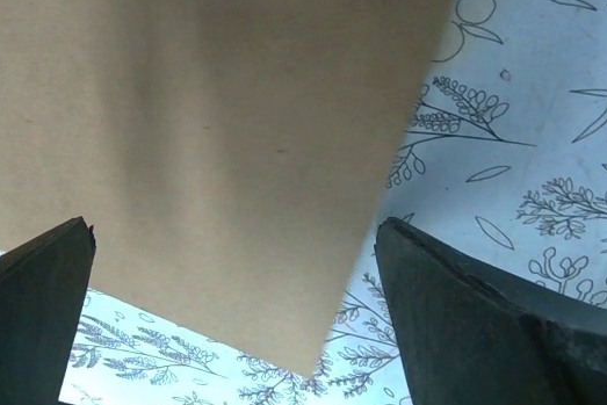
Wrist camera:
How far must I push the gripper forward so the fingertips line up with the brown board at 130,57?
The brown board at 130,57 is 4.5 centimetres ahead.
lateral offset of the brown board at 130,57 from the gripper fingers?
Approximately 3.2 centimetres left.
